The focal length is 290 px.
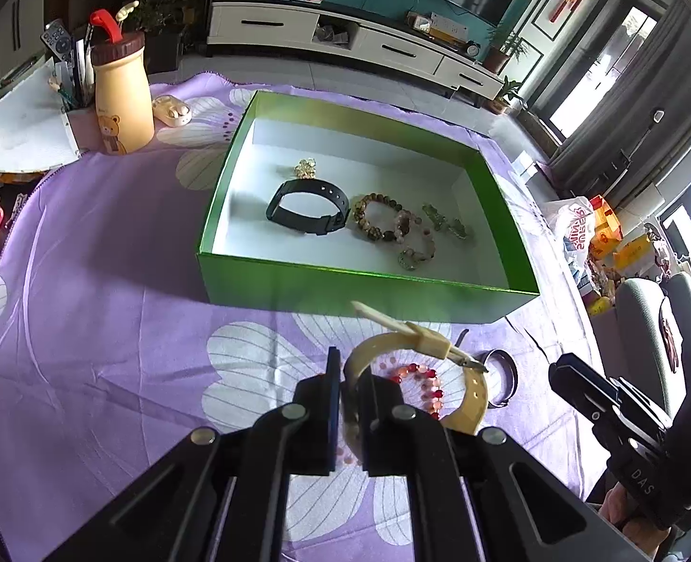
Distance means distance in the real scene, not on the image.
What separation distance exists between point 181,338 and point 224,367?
4.0 centimetres

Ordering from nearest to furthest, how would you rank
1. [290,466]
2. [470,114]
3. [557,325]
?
1. [290,466]
2. [557,325]
3. [470,114]

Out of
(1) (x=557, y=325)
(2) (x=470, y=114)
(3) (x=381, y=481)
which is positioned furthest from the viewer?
(2) (x=470, y=114)

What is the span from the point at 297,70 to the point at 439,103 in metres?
0.961

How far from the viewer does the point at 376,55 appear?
1395 mm

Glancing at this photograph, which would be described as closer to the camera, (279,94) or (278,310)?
(278,310)

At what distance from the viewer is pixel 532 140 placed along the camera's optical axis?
207.6cm

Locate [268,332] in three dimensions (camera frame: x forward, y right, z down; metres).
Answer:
(0.216, -0.059, 0.040)

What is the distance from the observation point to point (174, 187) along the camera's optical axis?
0.811 feet

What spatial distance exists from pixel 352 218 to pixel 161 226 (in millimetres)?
187

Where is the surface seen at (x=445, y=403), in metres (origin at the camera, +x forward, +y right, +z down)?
(0.231, 0.088, 0.108)

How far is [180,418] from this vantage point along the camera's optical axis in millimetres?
164

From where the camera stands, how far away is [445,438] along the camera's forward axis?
0.066 m

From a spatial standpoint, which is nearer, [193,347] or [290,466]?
[290,466]

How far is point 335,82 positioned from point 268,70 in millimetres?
379

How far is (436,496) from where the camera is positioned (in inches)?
1.86

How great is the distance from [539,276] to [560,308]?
0.198 feet

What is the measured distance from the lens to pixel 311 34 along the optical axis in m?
1.207

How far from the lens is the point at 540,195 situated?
1.515m

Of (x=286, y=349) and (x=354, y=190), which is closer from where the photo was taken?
(x=286, y=349)

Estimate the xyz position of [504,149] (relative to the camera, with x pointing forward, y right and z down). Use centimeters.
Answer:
(166.5, 110.7, -91.5)

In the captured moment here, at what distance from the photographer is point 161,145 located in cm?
26.7

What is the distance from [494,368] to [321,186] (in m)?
0.241
